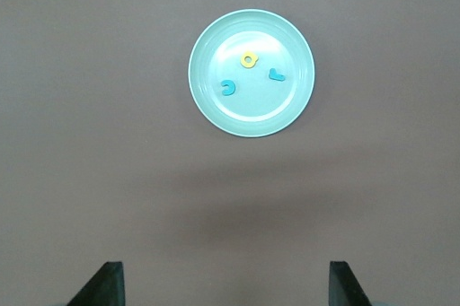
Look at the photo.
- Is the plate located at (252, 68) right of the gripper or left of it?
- right
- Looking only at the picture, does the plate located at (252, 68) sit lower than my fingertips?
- no
